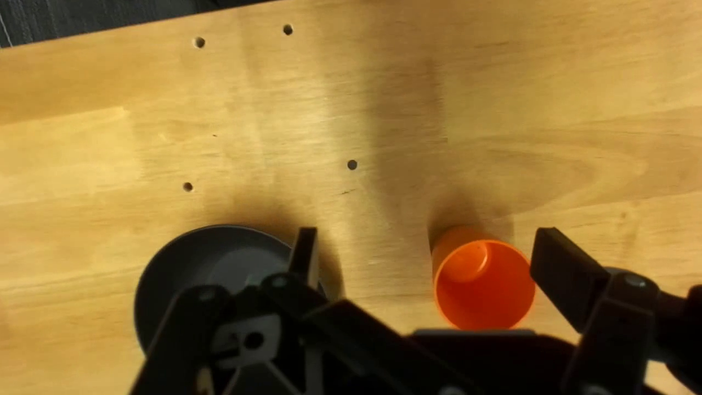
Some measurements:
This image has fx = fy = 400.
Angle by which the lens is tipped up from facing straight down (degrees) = 11°
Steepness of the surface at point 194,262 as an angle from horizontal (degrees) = 61°
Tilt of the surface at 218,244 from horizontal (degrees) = 59°
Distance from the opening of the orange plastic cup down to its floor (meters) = 0.07 m
